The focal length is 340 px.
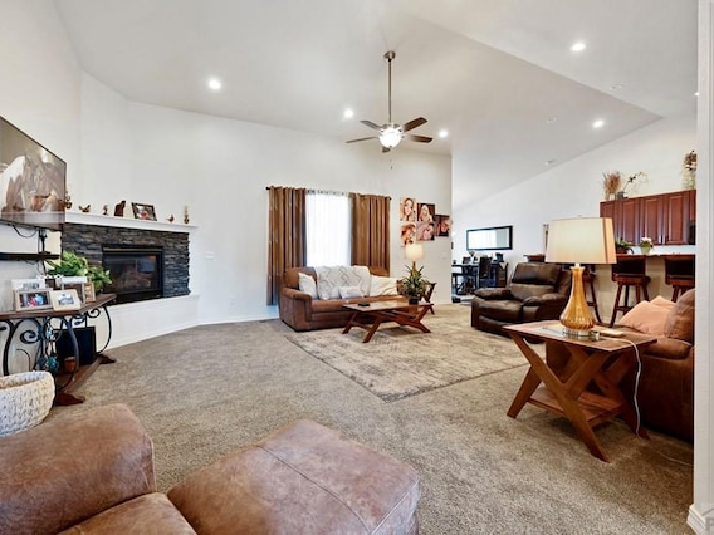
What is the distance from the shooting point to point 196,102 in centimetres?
485

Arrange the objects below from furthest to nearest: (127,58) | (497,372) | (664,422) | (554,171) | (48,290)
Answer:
1. (554,171)
2. (127,58)
3. (497,372)
4. (48,290)
5. (664,422)

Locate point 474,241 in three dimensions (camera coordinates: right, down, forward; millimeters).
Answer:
(3737, -822, 10827)

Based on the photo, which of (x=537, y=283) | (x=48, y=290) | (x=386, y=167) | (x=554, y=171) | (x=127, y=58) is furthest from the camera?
(x=554, y=171)

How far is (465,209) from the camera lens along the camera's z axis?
11189 mm

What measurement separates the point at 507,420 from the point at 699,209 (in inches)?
61.8

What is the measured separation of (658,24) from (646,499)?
14.5 feet

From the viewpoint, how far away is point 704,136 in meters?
1.35

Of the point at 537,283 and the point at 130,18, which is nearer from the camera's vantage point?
the point at 130,18

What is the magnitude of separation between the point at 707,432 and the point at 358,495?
1.40m

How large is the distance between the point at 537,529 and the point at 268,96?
528 cm

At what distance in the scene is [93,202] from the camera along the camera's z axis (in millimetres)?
4220

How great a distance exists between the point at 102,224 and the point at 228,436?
340 cm

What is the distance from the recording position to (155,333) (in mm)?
4465

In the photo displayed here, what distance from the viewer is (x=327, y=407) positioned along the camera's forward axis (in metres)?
2.43

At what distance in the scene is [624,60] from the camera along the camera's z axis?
4190mm

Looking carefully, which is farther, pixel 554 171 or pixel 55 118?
pixel 554 171

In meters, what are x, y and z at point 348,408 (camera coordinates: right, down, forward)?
(-0.06, 1.02, 2.41)

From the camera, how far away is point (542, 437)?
6.71 ft

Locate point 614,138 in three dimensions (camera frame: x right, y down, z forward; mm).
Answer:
(5419, -2721, 7243)

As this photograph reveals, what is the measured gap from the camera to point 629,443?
1.99m

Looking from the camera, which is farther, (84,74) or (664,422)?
(84,74)

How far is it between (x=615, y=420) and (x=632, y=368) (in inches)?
15.4
